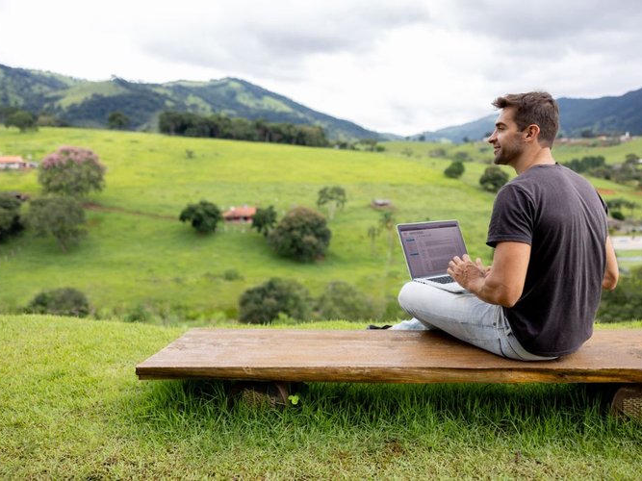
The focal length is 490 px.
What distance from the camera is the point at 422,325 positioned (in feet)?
15.7

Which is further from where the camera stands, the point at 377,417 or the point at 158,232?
the point at 158,232

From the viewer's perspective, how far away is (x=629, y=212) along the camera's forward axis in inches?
3102

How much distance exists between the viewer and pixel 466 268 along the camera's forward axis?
371 centimetres

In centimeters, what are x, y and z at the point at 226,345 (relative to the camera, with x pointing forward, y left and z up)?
(425, 81, -91)

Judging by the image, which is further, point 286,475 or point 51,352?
point 51,352

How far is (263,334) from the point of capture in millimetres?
4568

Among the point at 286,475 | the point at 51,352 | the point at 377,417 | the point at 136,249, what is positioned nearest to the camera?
the point at 286,475

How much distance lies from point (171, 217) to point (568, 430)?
6636cm

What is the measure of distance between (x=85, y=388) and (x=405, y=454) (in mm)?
2993

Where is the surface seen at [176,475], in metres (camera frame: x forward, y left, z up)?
(3.28, 0.96, -1.56)

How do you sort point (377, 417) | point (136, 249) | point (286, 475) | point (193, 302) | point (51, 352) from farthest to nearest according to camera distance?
point (136, 249) → point (193, 302) → point (51, 352) → point (377, 417) → point (286, 475)

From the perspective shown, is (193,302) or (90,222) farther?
(90,222)

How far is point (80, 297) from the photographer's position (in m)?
41.6

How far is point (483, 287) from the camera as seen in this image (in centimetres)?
343

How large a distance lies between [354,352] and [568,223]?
6.08 feet

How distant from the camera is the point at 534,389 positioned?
437 cm

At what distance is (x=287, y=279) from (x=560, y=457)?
156 feet

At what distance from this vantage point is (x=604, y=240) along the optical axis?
370 centimetres

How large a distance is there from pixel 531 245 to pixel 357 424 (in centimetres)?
188

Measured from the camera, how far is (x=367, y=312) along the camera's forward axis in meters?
45.5

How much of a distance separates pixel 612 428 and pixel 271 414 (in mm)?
2625

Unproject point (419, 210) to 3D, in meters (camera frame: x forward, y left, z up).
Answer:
(72.89, -14.58, 4.49)
